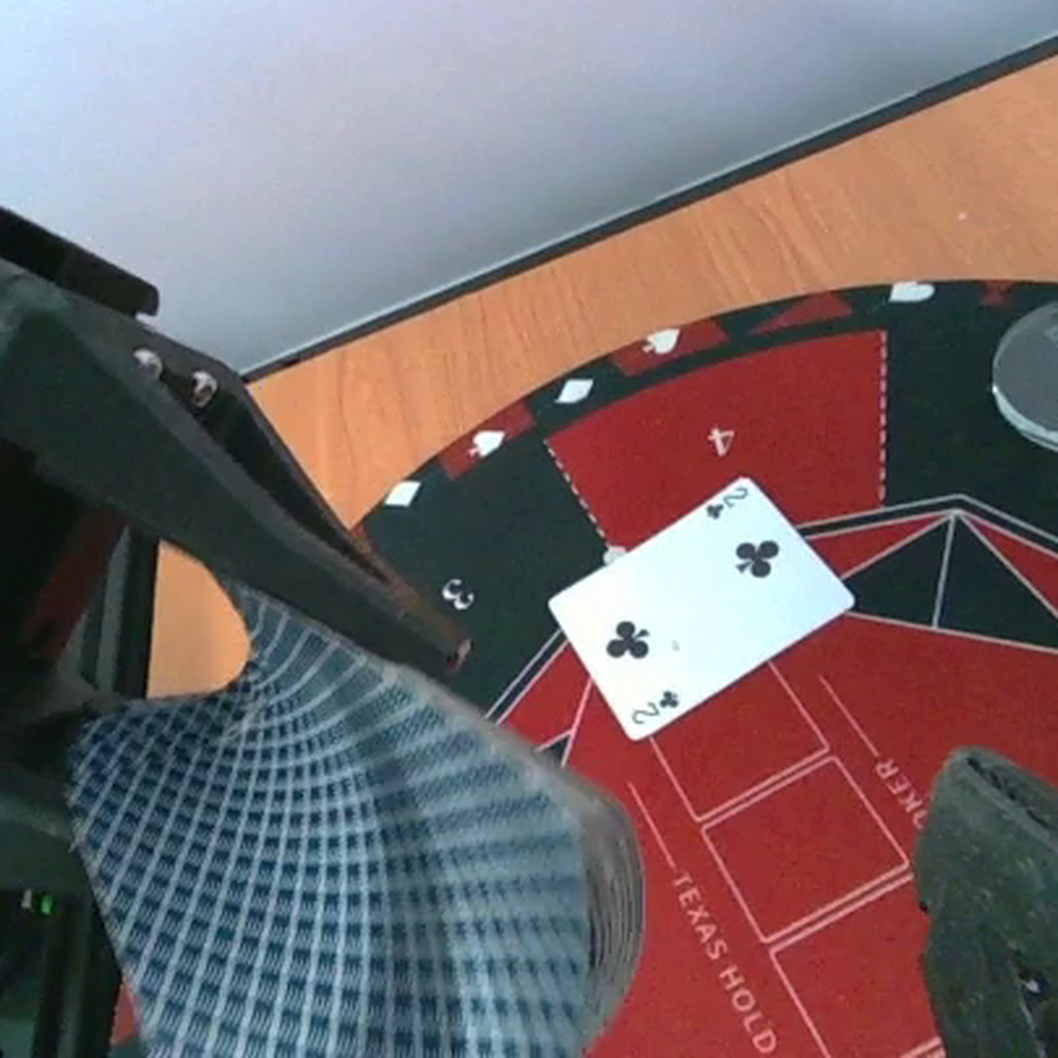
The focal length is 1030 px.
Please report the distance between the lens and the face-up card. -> Around 34.6 cm.
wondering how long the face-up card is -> Around 8.4 cm.
